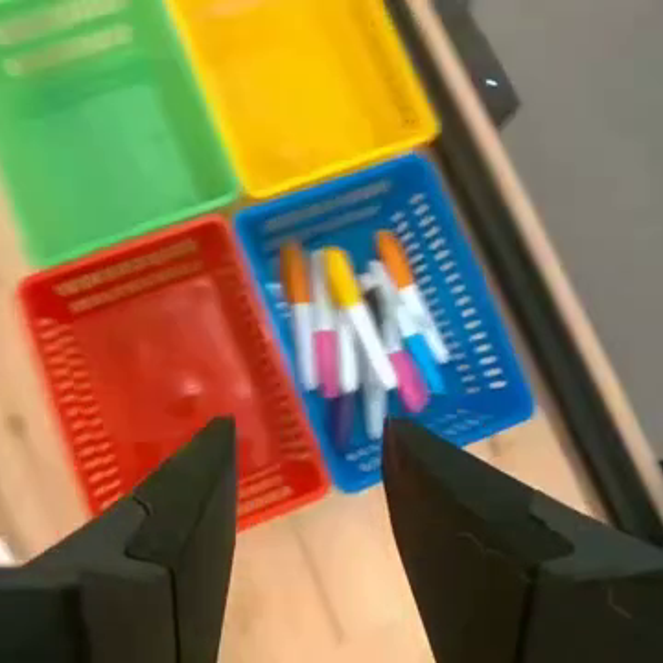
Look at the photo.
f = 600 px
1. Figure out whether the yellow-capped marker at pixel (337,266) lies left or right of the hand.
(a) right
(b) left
a
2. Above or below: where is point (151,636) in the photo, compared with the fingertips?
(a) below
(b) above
a
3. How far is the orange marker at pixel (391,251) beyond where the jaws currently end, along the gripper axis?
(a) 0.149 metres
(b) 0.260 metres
b
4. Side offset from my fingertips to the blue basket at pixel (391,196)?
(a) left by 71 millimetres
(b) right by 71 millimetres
b
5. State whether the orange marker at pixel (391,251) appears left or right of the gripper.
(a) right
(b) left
a
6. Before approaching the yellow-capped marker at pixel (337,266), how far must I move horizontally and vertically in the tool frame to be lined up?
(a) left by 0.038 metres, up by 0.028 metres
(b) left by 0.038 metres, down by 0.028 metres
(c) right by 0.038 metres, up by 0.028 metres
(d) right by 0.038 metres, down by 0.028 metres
d
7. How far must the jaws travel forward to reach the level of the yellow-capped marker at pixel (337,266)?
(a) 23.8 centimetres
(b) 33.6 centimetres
a
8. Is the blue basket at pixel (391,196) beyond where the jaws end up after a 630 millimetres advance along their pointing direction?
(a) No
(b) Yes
a
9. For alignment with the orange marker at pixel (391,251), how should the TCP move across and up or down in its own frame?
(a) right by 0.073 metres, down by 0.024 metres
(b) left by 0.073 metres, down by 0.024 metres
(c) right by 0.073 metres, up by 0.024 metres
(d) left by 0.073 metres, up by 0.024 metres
a
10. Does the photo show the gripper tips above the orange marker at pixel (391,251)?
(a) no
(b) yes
a
